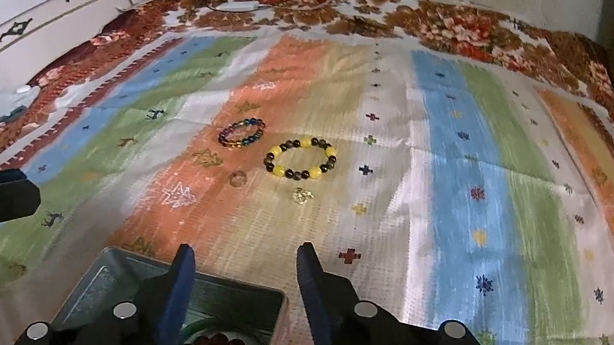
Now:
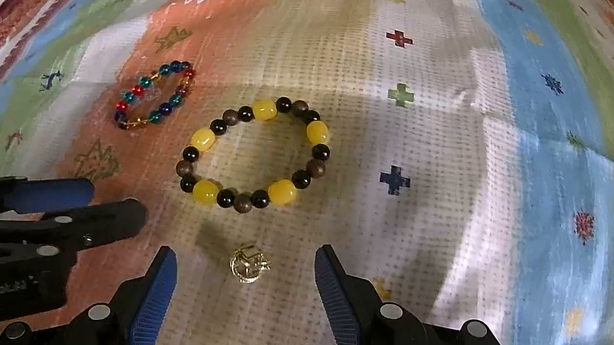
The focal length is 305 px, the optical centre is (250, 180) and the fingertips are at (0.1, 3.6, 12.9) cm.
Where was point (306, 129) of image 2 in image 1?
[325, 150]
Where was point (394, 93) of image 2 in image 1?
[367, 139]
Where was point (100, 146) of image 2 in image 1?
[210, 151]
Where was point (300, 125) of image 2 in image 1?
[322, 149]
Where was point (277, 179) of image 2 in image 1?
[312, 167]
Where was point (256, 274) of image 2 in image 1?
[305, 200]
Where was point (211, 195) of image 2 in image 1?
[281, 171]
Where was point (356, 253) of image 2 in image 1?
[349, 193]
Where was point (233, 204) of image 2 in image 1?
[292, 176]
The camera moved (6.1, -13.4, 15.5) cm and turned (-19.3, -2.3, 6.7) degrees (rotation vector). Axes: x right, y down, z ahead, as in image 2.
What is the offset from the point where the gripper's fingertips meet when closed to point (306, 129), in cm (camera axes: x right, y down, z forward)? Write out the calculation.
In image 1: (325, 150)
Lens distortion: small
Without the rotation = (325, 150) rotated by (19.3, 2.3, -6.7) degrees = (336, 27)
Disparity in y = 27 - 129 = -102 px
Pixels from centre = 27 - 180 = -153 px
Depth = (focal length * move down - pixels from centre * move ahead) / disparity = (305 * (-13.4) - (-153) * 15.5) / (-102) = (-4087 - (-2371.5)) / (-102) = -1715.5 / (-102) = 16.8 cm
Right of the camera = (x - centre x) * depth / focal length = (306 - 250) * 16.8 / 305 = 3.1 cm
Down from the camera = (y - centre y) * depth / focal length = (129 - 180) * 16.8 / 305 = -2.8 cm
From the fingertips = (right, down, depth) - fingertips = (3.1, -2.8, 16.8) - (0.1, 3.6, 12.9) = (3.0, -6.4, 3.9) cm
Between the fingers? no
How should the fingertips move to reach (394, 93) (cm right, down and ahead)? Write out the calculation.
In image 1: (367, 139)
Lens distortion: noticeable, but triangulation still works here
Without the rotation = (367, 139) rotated by (19.3, 2.3, -6.7) degrees = (384, 6)
Disparity in y = 6 - 93 = -87 px
Pixels from centre = 6 - 180 = -174 px
Depth = (focal length * move down - pixels from centre * move ahead) / disparity = (305 * (-13.4) - (-174) * 15.5) / (-87) = (-4087 - (-2697)) / (-87) = -1390 / (-87) = 16.0 cm
Right of the camera ~ 8.5 cm
Down from the camera ~ -5.1 cm
From the fingertips = (right, down, depth) - fingertips = (8.5, -5.1, 16.0) - (0.1, 3.6, 12.9) = (8.4, -8.7, 3.1) cm
Between the fingers? no
